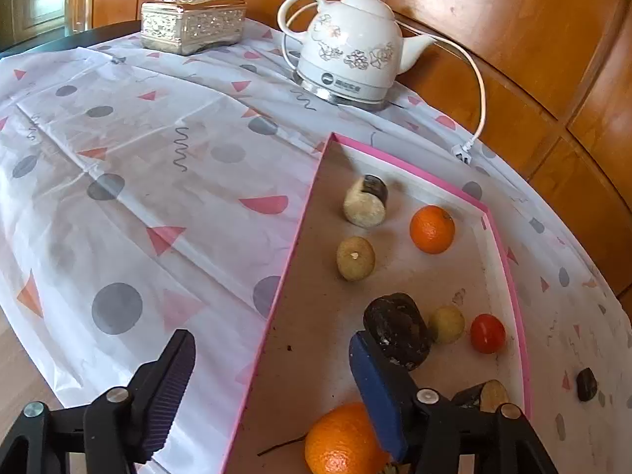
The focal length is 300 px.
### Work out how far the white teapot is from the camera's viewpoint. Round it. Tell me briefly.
Maybe 0.33 meters.

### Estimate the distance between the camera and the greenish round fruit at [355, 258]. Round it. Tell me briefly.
Roughly 0.18 meters.

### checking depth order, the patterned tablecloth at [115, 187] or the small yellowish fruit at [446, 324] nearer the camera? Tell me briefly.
That would be the small yellowish fruit.

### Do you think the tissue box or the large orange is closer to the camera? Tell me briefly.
It's the large orange.

